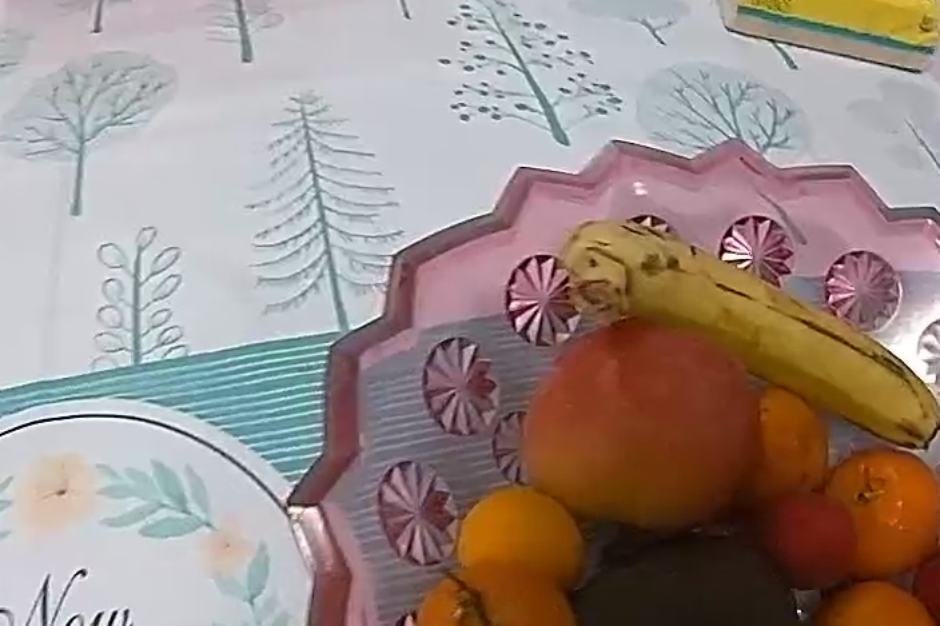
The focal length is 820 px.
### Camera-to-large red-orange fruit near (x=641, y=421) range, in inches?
8 inches

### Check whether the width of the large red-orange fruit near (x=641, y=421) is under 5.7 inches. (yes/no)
yes

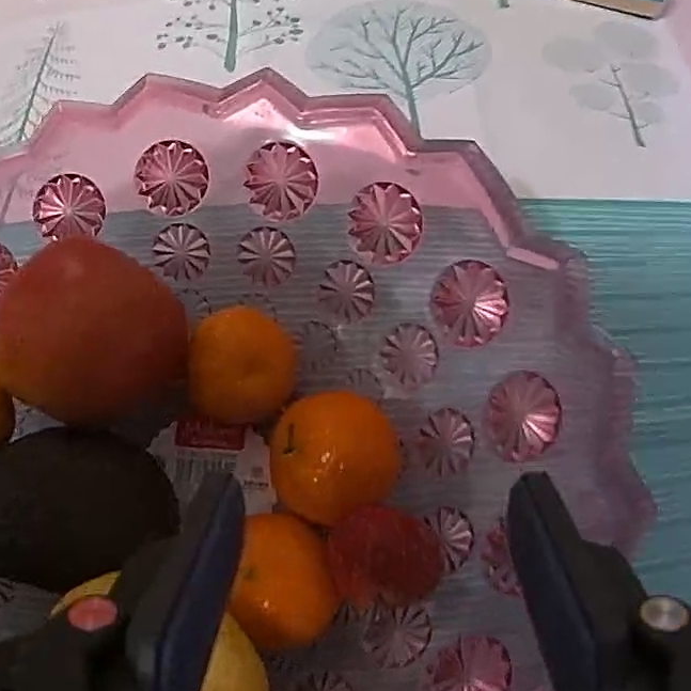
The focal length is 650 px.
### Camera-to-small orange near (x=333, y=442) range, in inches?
8 inches

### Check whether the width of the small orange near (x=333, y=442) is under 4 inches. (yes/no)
yes

